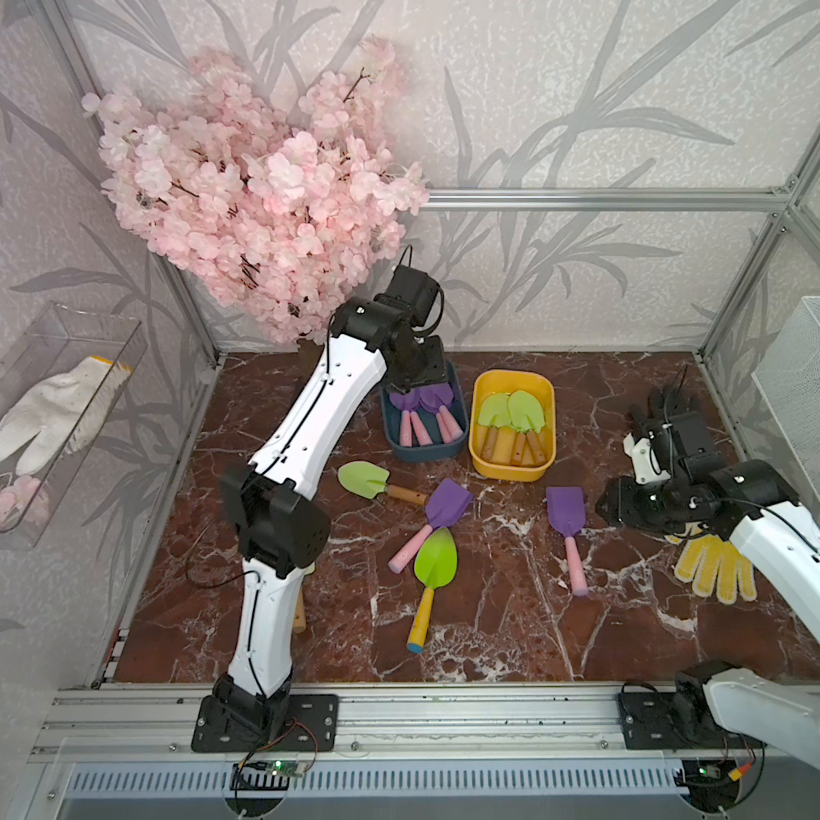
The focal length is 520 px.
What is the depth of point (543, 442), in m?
1.05
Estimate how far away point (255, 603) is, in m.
0.59
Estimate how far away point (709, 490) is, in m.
0.54
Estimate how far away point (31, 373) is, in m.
0.73
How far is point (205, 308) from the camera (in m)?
1.18
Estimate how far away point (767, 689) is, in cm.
57.9
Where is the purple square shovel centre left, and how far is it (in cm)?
(409, 404), 111.4 cm
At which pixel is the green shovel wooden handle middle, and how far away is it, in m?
(515, 402), 1.118 m
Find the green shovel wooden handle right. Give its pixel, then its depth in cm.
(532, 407), 111.2 cm
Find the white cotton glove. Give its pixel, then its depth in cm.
(64, 409), 71.1 cm
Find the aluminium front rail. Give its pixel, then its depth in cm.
(72, 725), 76.4 cm
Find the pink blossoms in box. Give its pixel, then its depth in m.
(27, 502), 0.569 m
